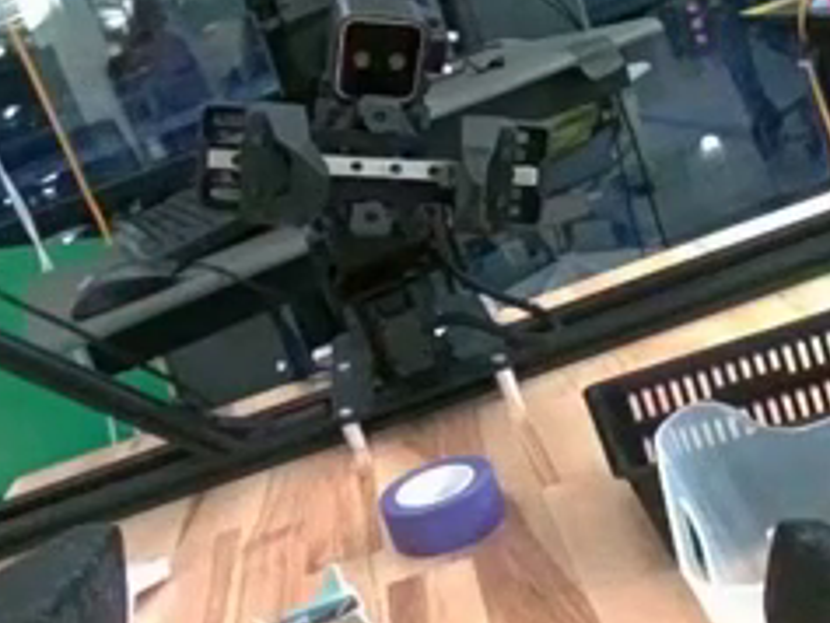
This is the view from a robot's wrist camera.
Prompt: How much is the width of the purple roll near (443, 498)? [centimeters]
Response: Approximately 5.7 cm.

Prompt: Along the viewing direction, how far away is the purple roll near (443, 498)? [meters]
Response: It's about 0.568 m away.

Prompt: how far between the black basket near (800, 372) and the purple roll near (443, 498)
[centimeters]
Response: Approximately 18.1 cm.

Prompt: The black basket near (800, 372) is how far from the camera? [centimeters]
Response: Depth: 53.8 cm.

